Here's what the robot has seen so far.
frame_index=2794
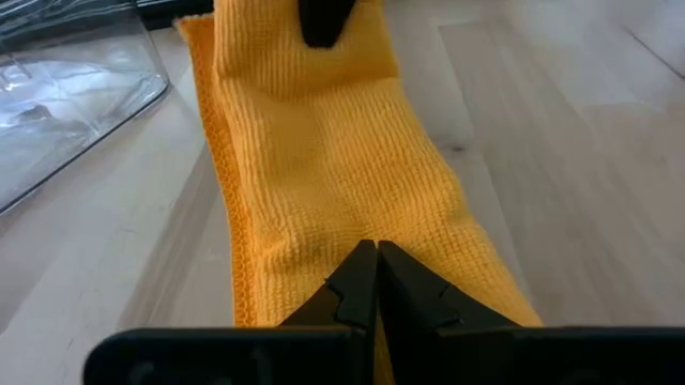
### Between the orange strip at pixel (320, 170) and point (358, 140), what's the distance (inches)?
0.7 inches

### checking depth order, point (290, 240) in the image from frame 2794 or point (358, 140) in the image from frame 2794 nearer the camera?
point (290, 240) in the image from frame 2794

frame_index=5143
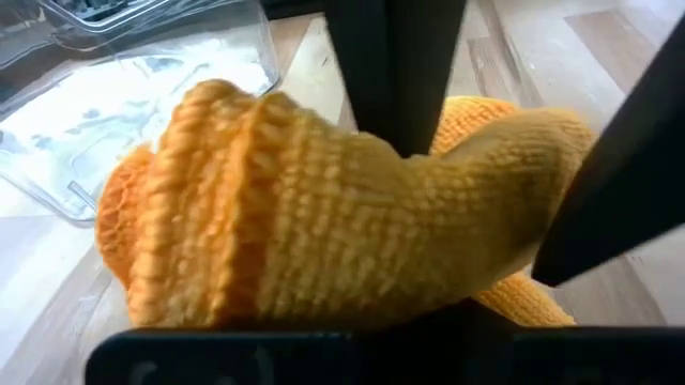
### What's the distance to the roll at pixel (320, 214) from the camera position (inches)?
1.9 inches

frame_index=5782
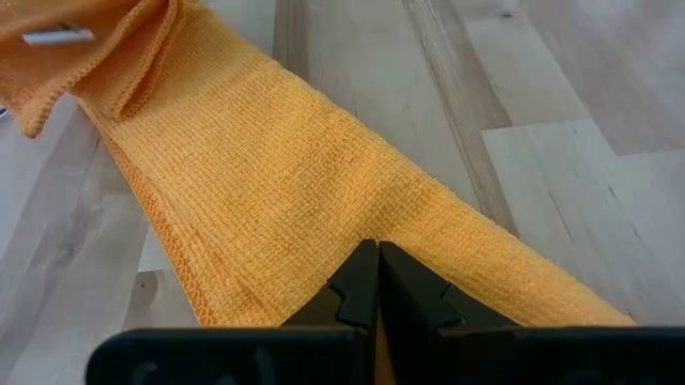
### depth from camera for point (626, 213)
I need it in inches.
4.5 inches

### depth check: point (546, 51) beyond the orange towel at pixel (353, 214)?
yes

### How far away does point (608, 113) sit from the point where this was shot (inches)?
5.3 inches

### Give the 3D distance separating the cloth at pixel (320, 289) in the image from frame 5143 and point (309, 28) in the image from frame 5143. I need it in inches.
10.9 inches

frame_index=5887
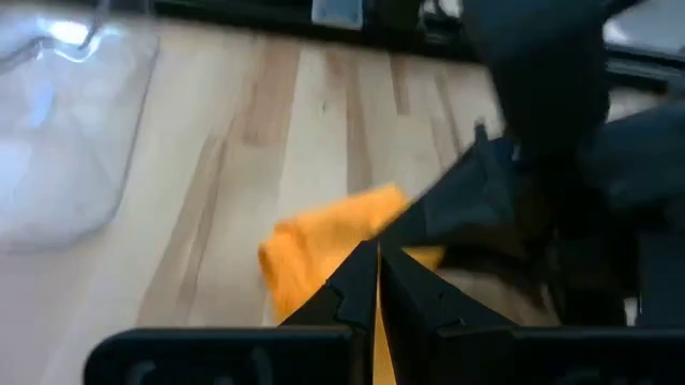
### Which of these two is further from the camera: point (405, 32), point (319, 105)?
point (405, 32)

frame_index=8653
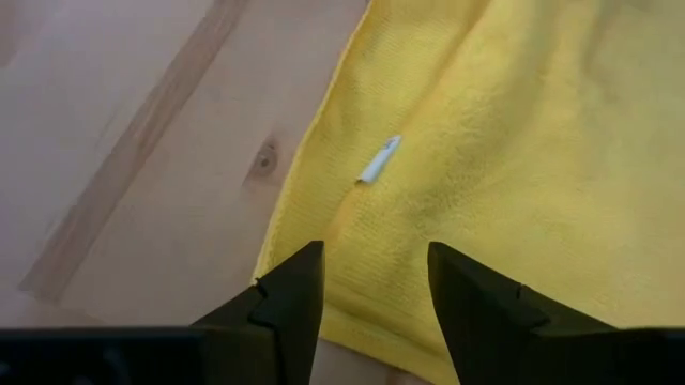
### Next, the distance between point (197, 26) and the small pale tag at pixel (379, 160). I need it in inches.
3.4 inches

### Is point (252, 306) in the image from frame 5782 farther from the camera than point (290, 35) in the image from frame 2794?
no

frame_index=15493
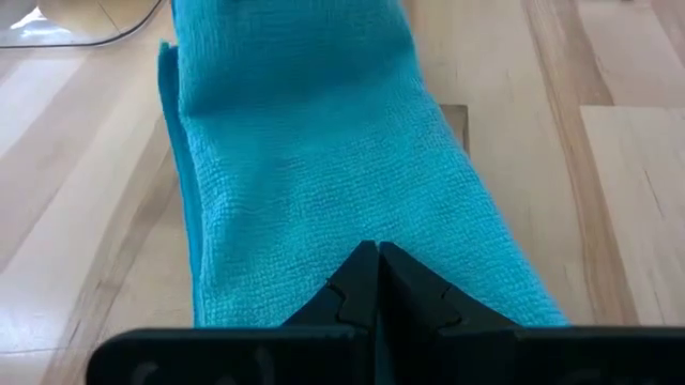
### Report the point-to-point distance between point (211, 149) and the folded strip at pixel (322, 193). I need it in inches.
1.8 inches

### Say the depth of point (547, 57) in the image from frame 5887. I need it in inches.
3.6 inches

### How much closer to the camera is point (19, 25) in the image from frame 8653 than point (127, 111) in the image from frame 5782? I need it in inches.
1.4 inches

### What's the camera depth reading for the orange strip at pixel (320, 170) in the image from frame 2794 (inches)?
4.9 inches

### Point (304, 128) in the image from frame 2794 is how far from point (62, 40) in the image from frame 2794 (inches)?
11.0 inches

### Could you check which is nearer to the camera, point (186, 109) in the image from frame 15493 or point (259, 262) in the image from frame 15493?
point (259, 262) in the image from frame 15493

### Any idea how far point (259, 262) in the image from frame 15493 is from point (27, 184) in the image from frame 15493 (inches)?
5.2 inches

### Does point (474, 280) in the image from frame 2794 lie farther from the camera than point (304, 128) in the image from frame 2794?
no

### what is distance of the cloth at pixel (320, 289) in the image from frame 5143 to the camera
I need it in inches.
1.8 inches

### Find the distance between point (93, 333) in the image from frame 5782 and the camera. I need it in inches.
4.4 inches

